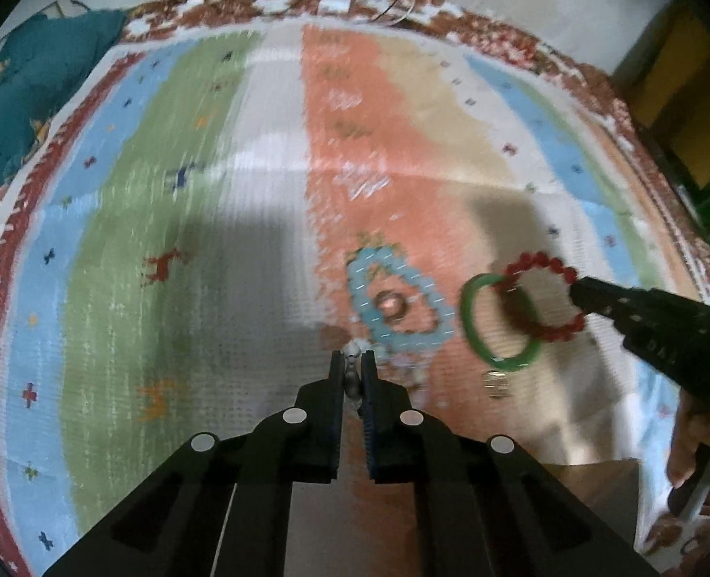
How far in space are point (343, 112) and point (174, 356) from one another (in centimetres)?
25.9

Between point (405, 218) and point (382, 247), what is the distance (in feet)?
0.11

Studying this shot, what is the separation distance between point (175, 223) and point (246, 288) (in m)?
0.08

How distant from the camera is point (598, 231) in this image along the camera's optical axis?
0.869ft

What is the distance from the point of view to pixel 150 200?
0.576ft

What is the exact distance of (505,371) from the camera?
17.2cm

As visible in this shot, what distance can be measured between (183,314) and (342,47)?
16.82 inches

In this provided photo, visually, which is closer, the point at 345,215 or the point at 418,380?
the point at 418,380

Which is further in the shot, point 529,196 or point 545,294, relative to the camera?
point 529,196

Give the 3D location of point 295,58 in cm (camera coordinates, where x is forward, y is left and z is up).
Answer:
(29.5, 7.8, 30.4)

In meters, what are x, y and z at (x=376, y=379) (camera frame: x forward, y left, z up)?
(0.097, -0.008, -0.031)

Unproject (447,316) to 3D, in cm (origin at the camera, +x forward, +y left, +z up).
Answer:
(18.1, -5.9, -1.8)

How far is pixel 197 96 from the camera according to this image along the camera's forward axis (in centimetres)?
23.7

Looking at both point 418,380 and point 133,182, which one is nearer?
point 418,380

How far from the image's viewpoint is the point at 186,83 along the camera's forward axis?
248 millimetres

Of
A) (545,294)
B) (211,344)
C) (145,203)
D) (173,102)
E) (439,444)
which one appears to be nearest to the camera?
(439,444)

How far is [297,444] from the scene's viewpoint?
0.231ft

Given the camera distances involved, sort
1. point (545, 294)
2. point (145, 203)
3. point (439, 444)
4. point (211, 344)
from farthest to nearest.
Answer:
point (545, 294), point (145, 203), point (211, 344), point (439, 444)

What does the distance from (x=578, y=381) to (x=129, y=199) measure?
386mm

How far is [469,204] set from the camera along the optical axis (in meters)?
0.23

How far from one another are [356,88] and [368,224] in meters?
0.20

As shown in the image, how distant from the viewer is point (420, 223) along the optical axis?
20.9 cm

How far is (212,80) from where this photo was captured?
25.3 centimetres
